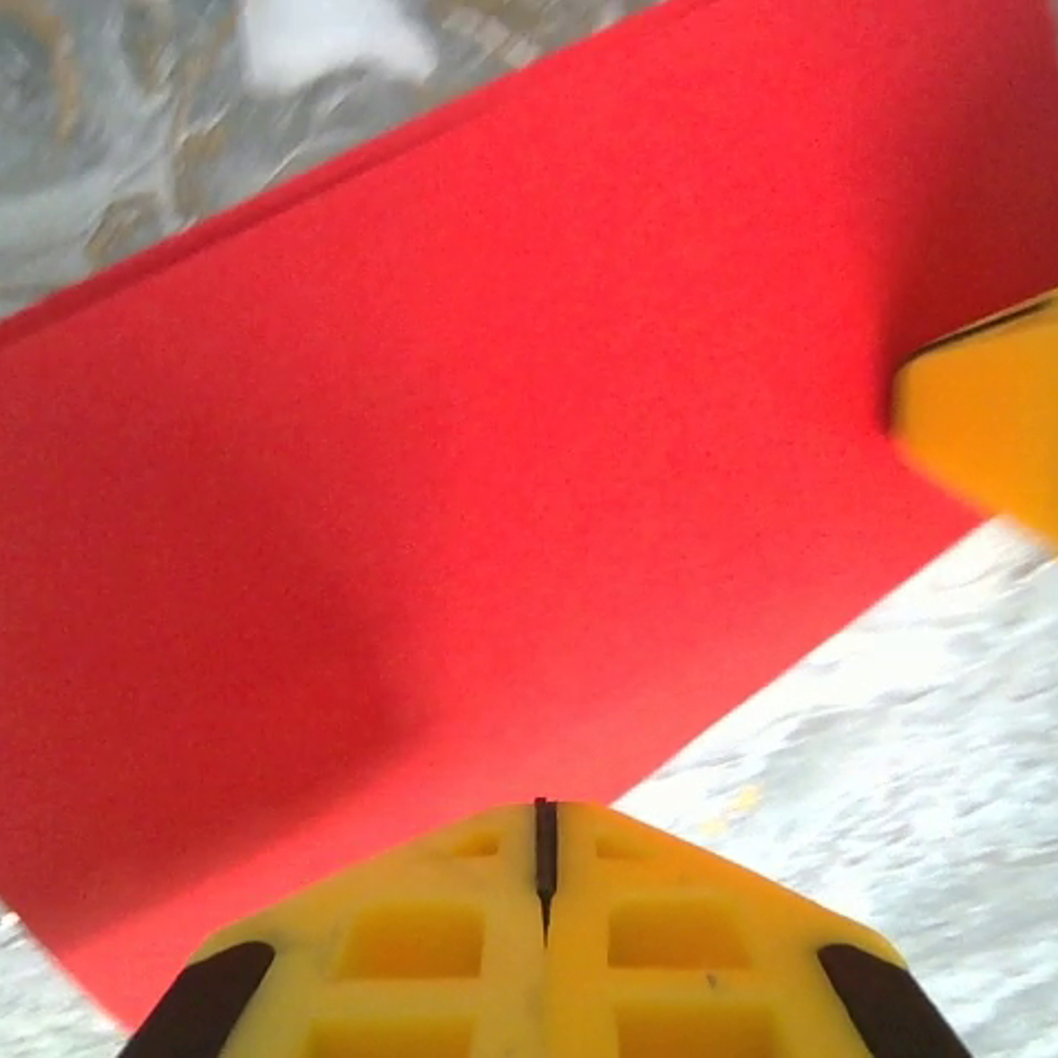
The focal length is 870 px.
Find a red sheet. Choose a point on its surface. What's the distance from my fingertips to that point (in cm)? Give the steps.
Where the fingertips would meet: at (544, 855), depth ≈ 9.3 cm
Red sheet: at (400, 504), depth ≈ 11.2 cm
Ahead = object depth - fingertip depth = 11.2 - 9.3 = 1.9 cm
Right of the fingertips ≈ -1.8 cm
Down from the fingertips ≈ -3.8 cm
Total distance = √(ahead² + right² + down²) = √(1.9² + (-1.8)² + (-3.8)²) = 4.6 cm
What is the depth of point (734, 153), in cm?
12.0
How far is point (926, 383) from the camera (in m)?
0.128
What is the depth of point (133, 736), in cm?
10.5
